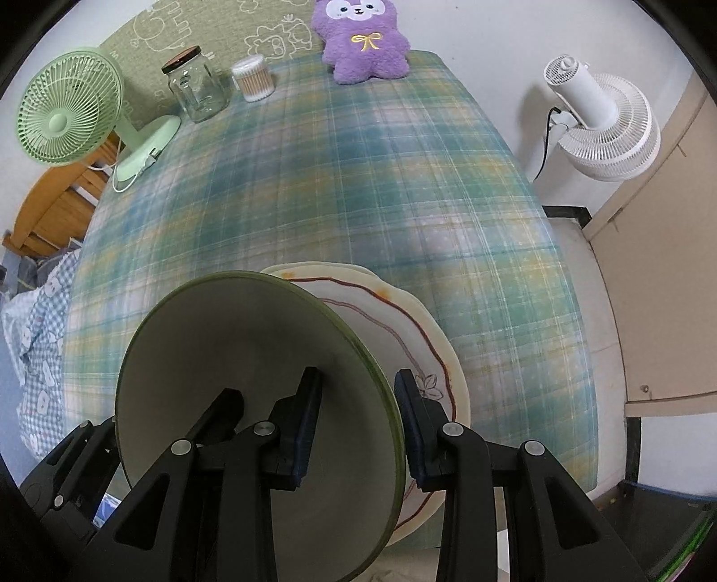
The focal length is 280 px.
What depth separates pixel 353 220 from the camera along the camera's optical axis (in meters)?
0.244

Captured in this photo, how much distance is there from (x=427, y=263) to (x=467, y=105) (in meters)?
0.268

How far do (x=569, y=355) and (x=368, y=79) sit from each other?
454mm

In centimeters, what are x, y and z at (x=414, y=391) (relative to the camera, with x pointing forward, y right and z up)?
(9.8, 2.2, -3.1)

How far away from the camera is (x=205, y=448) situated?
6.9cm

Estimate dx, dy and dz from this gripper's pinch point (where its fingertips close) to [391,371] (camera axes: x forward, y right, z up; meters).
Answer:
(0.030, 0.019, -0.002)

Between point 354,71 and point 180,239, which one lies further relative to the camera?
point 354,71

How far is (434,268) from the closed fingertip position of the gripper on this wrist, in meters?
0.132

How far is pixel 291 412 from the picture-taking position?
0.283 ft

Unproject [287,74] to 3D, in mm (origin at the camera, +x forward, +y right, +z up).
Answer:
(360, -126, 425)

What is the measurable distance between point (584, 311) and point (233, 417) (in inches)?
49.44

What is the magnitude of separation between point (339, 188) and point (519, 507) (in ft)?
0.910

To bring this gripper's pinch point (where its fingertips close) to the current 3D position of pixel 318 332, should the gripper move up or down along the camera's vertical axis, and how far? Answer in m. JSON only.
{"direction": "up", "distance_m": 0.027}

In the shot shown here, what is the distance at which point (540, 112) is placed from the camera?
1.560 ft

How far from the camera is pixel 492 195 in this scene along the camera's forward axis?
239 millimetres

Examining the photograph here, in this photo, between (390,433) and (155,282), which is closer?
(390,433)

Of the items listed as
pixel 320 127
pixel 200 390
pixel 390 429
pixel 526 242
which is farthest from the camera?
pixel 320 127

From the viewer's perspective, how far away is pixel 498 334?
201 millimetres

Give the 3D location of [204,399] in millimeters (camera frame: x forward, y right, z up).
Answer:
(126, -82, -50)

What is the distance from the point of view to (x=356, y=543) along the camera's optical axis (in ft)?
0.250

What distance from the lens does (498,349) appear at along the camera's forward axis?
198 millimetres

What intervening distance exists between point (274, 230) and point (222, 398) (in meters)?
0.180

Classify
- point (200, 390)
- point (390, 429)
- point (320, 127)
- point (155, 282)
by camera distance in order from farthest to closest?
1. point (320, 127)
2. point (155, 282)
3. point (200, 390)
4. point (390, 429)

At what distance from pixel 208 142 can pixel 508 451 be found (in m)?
0.476

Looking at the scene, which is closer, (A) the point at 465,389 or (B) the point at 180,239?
(A) the point at 465,389

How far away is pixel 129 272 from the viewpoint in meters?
0.268

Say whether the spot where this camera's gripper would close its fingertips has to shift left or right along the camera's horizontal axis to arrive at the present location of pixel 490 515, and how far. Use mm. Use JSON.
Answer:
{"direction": "right", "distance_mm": 29}
